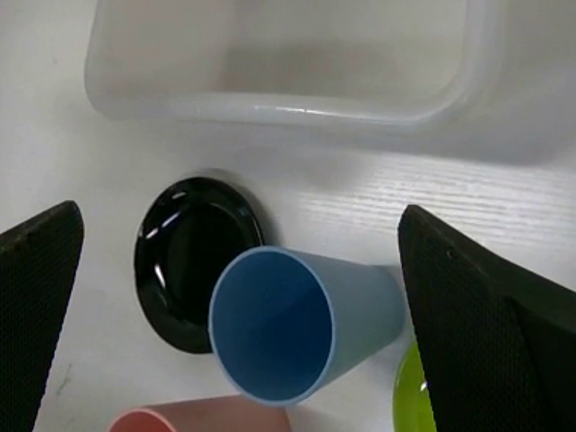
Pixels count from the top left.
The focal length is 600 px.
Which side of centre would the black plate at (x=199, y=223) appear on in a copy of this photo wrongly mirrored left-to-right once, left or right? right
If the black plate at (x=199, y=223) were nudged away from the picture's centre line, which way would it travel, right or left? left
